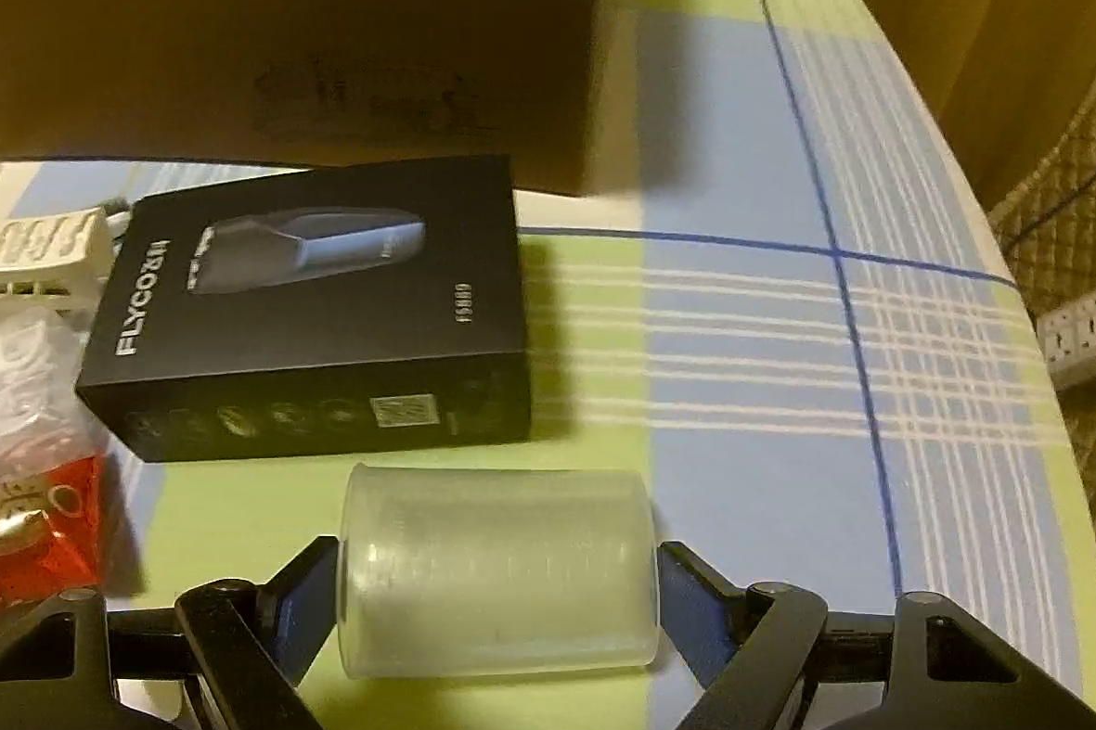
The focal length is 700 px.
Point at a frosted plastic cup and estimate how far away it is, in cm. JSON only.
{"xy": [499, 572], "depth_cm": 13.1}
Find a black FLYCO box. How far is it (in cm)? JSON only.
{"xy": [326, 313], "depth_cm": 17.5}
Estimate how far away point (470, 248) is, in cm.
18.5
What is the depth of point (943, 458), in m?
0.192
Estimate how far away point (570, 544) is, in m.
0.134
